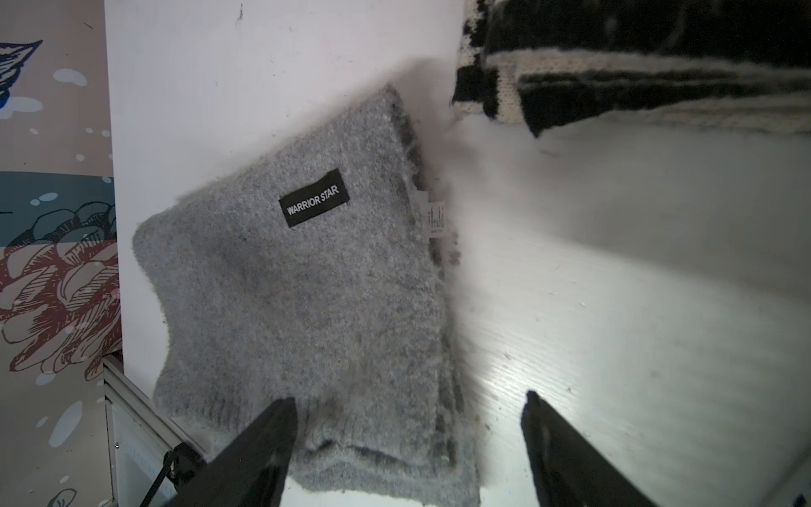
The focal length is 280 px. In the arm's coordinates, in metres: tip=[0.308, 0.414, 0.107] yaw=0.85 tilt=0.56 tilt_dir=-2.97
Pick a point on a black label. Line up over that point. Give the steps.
Black label: pixel (314, 199)
Going straight down, the gripper lands at: (473, 320)
Gap right in the image ≈ -0.083 m
Gap up in the image ≈ 0.068 m
Image right, in the arm's axes = (cos(yaw), sin(yaw)) = (cos(0.85), sin(0.85)) = (0.660, 0.751)
Image up, in the arm's axes = (-sin(yaw), cos(yaw)) = (-0.751, 0.660)
Move = gap right * image right + gap up * image up = -0.083 * (0.660, 0.751) + 0.068 * (-0.751, 0.660) = (-0.106, -0.017) m
New position = tip + move = (0.308, 0.414) + (-0.106, -0.017) = (0.202, 0.397) m
Length of the move = sqrt((-0.106)^2 + (-0.017)^2) = 0.107 m
Lined up before the move (within 0.02 m)? 0.107 >= 0.02, so no
